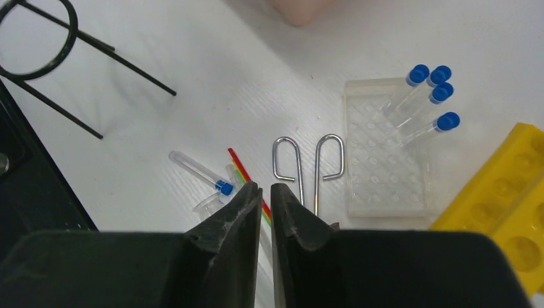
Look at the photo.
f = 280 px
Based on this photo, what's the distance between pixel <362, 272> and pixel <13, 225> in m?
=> About 0.449 m apart.
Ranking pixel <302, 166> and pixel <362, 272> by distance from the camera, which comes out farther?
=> Pixel <302, 166>, it's more distant.
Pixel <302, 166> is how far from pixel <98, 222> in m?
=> I'd say 0.245 m.
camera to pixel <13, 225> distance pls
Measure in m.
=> Roughly 0.334 m from the viewpoint.
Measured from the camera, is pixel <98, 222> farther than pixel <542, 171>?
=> Yes
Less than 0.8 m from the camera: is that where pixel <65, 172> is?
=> Yes
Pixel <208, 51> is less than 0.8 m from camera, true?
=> Yes
